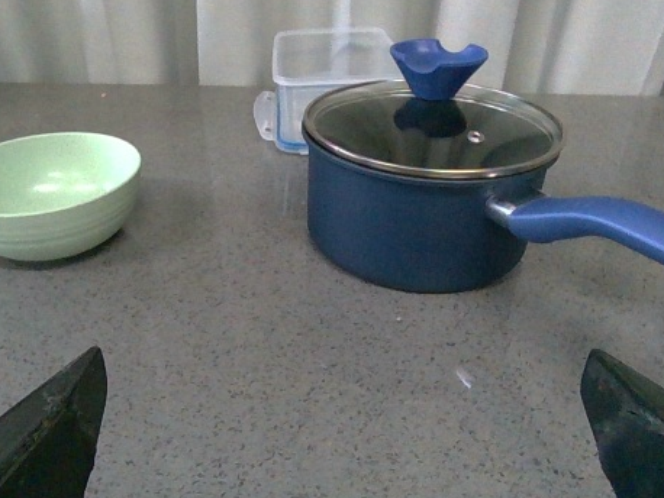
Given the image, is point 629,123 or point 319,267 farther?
point 629,123

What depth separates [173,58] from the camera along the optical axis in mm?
752

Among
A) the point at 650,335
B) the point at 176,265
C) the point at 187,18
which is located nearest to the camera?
the point at 650,335

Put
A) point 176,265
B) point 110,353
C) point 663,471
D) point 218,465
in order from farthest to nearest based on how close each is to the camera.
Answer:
point 176,265
point 110,353
point 218,465
point 663,471

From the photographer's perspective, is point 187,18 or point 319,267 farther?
point 187,18

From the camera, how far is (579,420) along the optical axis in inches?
11.83

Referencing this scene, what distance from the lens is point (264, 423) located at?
0.286 metres

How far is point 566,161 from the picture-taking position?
22.74 inches

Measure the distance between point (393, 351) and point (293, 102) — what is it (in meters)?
0.296

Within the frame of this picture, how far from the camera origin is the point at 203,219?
45.1 cm

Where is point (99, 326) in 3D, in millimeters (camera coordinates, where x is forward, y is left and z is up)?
(339, 140, -47)

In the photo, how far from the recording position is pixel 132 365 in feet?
1.030

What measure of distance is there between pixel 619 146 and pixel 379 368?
0.433 meters

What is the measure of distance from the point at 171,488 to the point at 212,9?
0.603 meters

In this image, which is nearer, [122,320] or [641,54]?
[122,320]

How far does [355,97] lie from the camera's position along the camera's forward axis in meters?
0.423

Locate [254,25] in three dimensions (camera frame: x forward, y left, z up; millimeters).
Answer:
(711, 98, 281)

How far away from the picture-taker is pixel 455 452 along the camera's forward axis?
27.9cm

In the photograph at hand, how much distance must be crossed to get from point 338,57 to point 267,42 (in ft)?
0.307

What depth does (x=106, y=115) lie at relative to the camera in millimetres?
643

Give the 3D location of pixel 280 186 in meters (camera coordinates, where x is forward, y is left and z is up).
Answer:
(0.506, 0.046, 0.056)

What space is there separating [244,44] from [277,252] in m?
0.411

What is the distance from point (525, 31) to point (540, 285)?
0.466m
